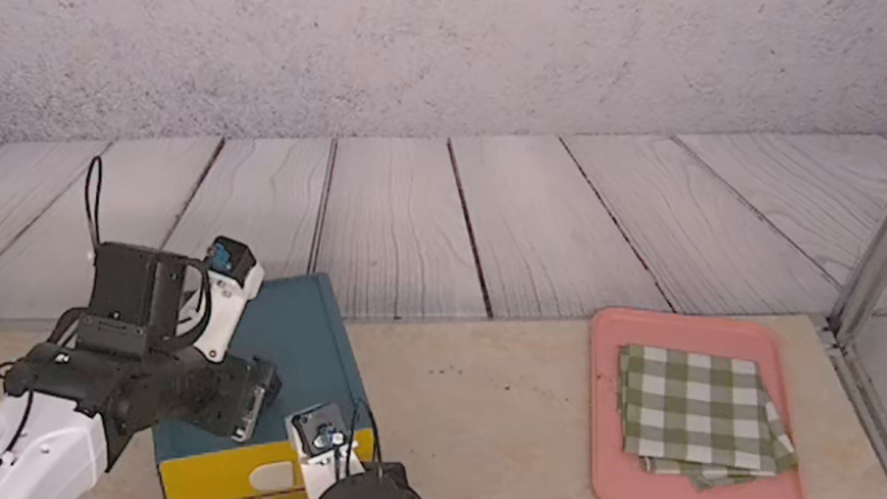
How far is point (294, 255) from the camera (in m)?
1.197
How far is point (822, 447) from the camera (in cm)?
111.1
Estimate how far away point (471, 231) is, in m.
1.179
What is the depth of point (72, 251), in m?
1.194
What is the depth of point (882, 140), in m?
1.081
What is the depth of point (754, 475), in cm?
107.9
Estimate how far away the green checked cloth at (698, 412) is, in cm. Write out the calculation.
True span ≈ 17.7 cm
Edge pixels: (619, 412), (778, 412)
Apparent span = 778 - 619 = 159 px
Focal length ≈ 1010 px
Depth = focal length × true span / apparent span = 1010 × 17.7 / 159 = 112.4 cm
